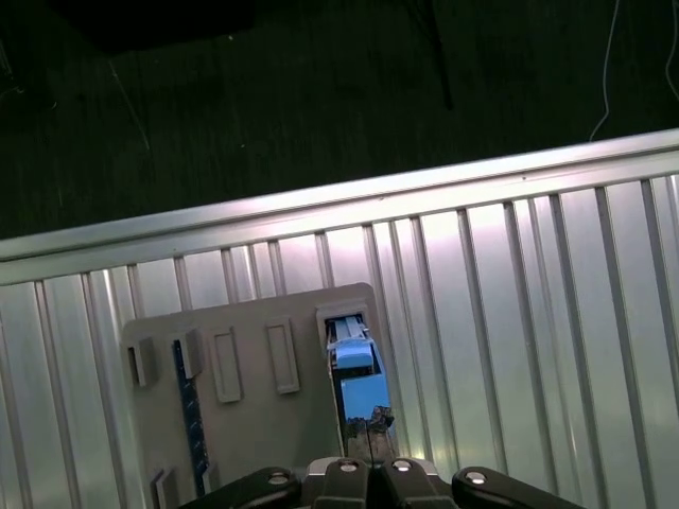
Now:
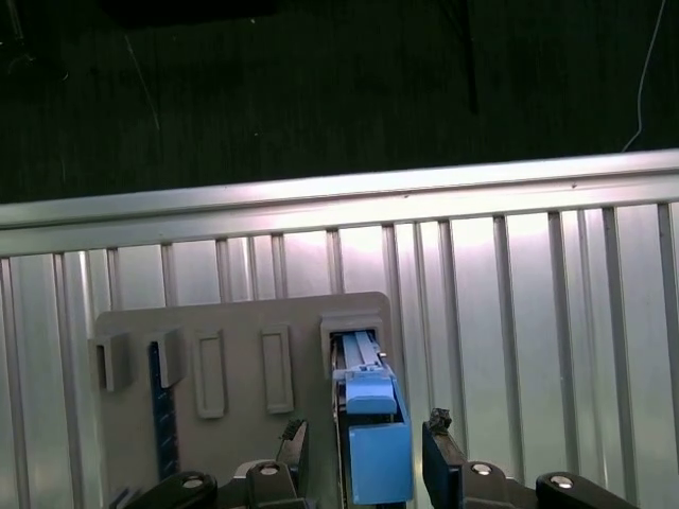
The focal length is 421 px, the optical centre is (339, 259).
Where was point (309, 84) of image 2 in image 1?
[289, 94]
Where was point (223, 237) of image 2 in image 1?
[226, 247]
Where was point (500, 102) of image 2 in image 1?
[473, 97]
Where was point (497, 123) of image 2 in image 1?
[471, 117]
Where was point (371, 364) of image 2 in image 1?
[356, 336]
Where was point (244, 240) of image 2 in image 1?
[245, 248]
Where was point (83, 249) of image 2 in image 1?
[106, 268]
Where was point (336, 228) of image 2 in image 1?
[323, 231]
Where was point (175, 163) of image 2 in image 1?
[167, 180]
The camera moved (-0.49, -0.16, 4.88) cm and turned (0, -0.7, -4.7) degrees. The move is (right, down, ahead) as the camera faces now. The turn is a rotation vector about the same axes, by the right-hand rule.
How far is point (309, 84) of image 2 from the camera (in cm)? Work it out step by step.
Same point in image 1: (289, 94)
Lens distortion: small
With the camera's turn undone = (289, 94) rotated by (0, 0.7, 4.7) degrees = (308, 91)
Disparity in y = 91 - 84 = 7 px, too small to triangulate
Depth ≈ 109.3 cm
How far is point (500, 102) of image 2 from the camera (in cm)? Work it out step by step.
Same point in image 1: (473, 97)
Lens distortion: small
With the camera's turn undone = (473, 97) rotated by (0, 0.7, 4.7) degrees = (492, 108)
Disparity in x = 492 - 500 = -8 px, too small to triangulate
Depth ≈ 108.9 cm
